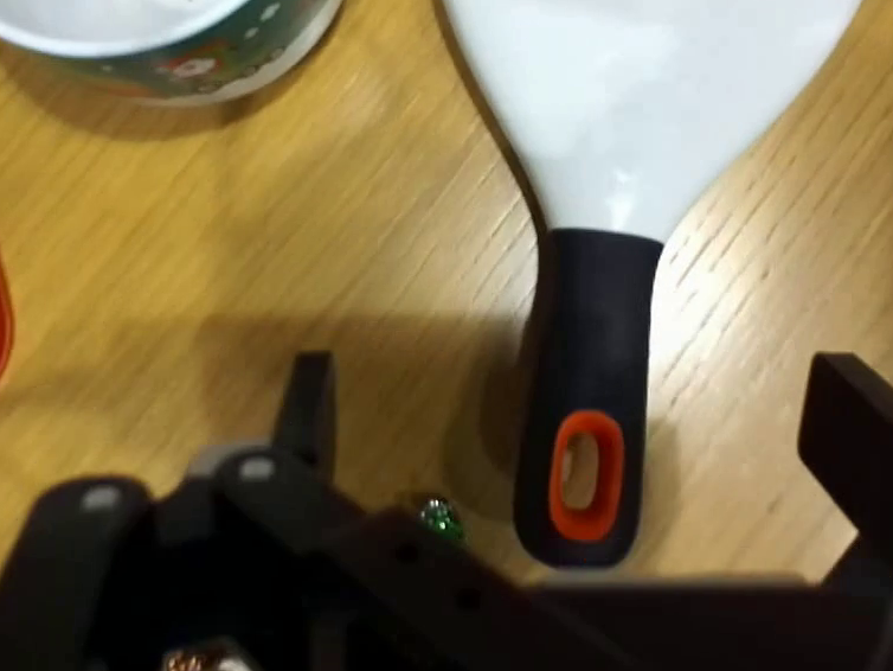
Prompt: In terms of width, is the black handle smaller than 7 cm?
Options: Yes | No
Response: Yes

Prompt: Which way sideways should the black handle move so that it sits halfway across the photo horizontally?
Options: left | right
Response: left

